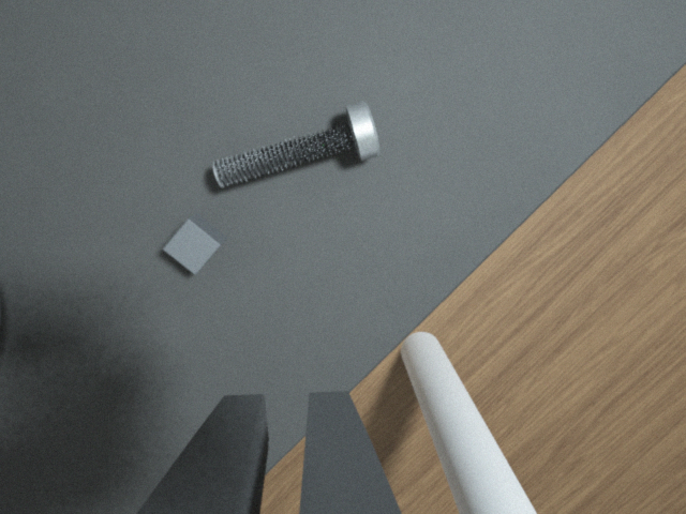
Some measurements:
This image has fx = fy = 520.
When the spot at (107,473) and the bolt seen at (302,149) are compared by camera distance, the farther is the spot at (107,473).
The spot at (208,119) sits 29.4 cm from the camera.
The cube seen at (194,243) sits 28.7 cm from the camera.
Measured from the camera, the spot at (580,132) is 30.5 cm away.
